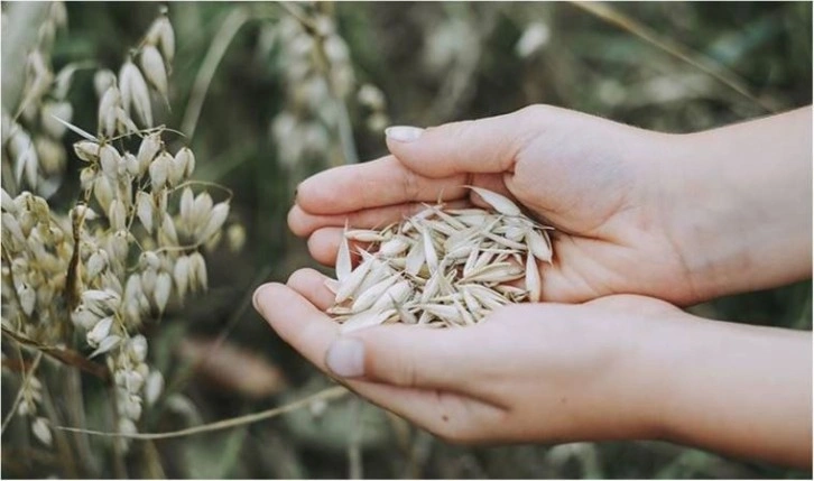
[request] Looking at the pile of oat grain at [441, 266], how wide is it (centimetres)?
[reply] 4.9
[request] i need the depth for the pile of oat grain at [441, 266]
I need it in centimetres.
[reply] 66.6
